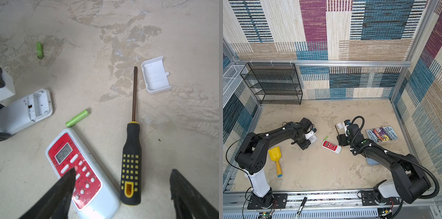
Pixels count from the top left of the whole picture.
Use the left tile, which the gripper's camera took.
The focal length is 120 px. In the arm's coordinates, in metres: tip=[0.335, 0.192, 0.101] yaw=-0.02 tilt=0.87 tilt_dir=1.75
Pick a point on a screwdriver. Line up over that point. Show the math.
Screwdriver: at (131, 160)
Where the gripper would land: (133, 172)
Offset right in the picture ≈ -0.001 m
Offset up in the picture ≈ 0.011 m
Picture right, in the arm's axes = (cos(yaw), sin(yaw)) = (cos(-0.02), sin(-0.02)) = (1.000, -0.020)
Picture up, in the arm's axes = (-sin(yaw), cos(yaw)) = (0.020, 1.000)
Move = offset right × picture right + offset up × picture up = -0.001 × (1.000, -0.020) + 0.011 × (0.020, 1.000) = (-0.001, 0.011) m
New position = tip + move = (0.335, 0.192) + (-0.001, 0.011) = (0.334, 0.203) m
Length of the move = √((-0.001)² + 0.011²) = 0.011 m
Lined up before the move (within 0.02 m)? 0.011 < 0.02, so yes
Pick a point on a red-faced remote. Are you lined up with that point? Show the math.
Red-faced remote: at (81, 171)
Where the gripper would land: (133, 172)
Offset right in the picture ≈ -0.073 m
Offset up in the picture ≈ 0.000 m
Picture right, in the arm's axes = (cos(yaw), sin(yaw)) = (cos(-0.02), sin(-0.02)) = (1.000, -0.020)
Picture up, in the arm's axes = (-sin(yaw), cos(yaw)) = (0.020, 1.000)
Move = offset right × picture right + offset up × picture up = -0.073 × (1.000, -0.020) + 0.000 × (0.020, 1.000) = (-0.073, 0.001) m
New position = tip + move = (0.335, 0.192) + (-0.073, 0.001) = (0.262, 0.193) m
Length of the move = √((-0.073)² + 0.001²) = 0.073 m
Lined up (within 0.02 m)? 0.073 ≥ 0.02, so no
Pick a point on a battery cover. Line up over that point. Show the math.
Battery cover: at (156, 76)
Where the gripper would land: (133, 172)
Offset right in the picture ≈ 0.043 m
Offset up in the picture ≈ 0.132 m
Picture right, in the arm's axes = (cos(yaw), sin(yaw)) = (cos(-0.02), sin(-0.02)) = (1.000, -0.020)
Picture up, in the arm's axes = (-sin(yaw), cos(yaw)) = (0.020, 1.000)
Move = offset right × picture right + offset up × picture up = 0.043 × (1.000, -0.020) + 0.132 × (0.020, 1.000) = (0.046, 0.131) m
New position = tip + move = (0.335, 0.192) + (0.046, 0.131) = (0.381, 0.323) m
Length of the move = √(0.046² + 0.131²) = 0.139 m
Lined up before the move (within 0.02 m)? 0.139 ≥ 0.02, so no
